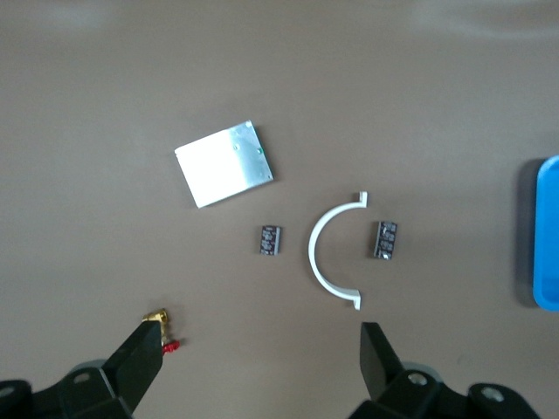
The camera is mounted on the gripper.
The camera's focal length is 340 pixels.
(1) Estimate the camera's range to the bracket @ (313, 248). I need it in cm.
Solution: about 57 cm
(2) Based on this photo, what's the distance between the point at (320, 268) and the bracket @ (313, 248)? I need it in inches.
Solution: about 2 in
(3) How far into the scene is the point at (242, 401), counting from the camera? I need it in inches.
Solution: about 24 in
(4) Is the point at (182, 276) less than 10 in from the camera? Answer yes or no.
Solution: no
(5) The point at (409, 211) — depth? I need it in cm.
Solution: about 59 cm
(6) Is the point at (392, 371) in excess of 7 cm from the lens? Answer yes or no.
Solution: yes
